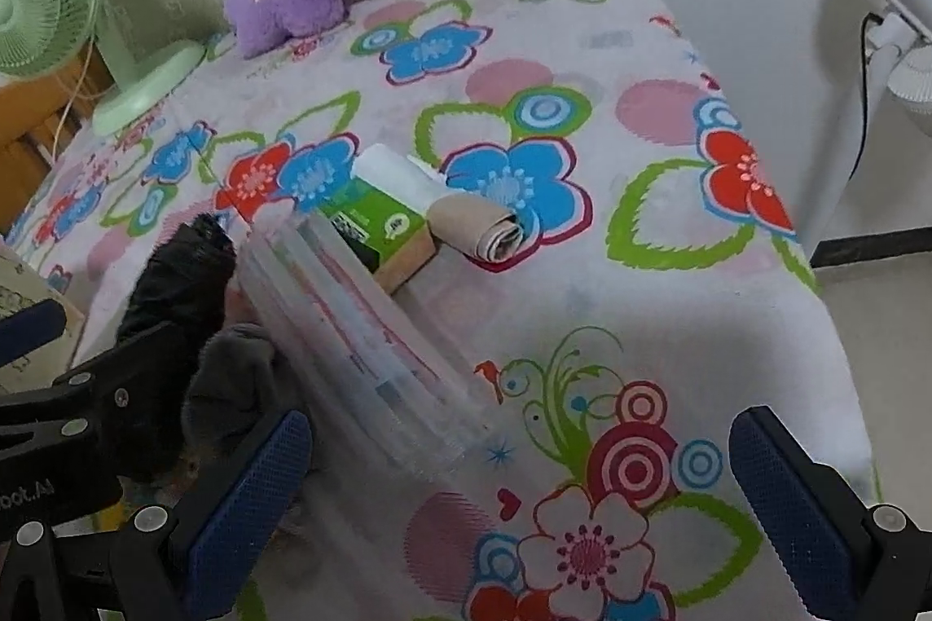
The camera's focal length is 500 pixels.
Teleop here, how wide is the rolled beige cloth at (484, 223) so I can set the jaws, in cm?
2.5 cm
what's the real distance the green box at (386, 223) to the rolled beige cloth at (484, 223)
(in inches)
1.6 in
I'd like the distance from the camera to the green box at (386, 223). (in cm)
19.6 cm
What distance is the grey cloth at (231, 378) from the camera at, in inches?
5.2 in
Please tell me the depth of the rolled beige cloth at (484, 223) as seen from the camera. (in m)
0.198 m
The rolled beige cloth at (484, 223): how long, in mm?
40 mm
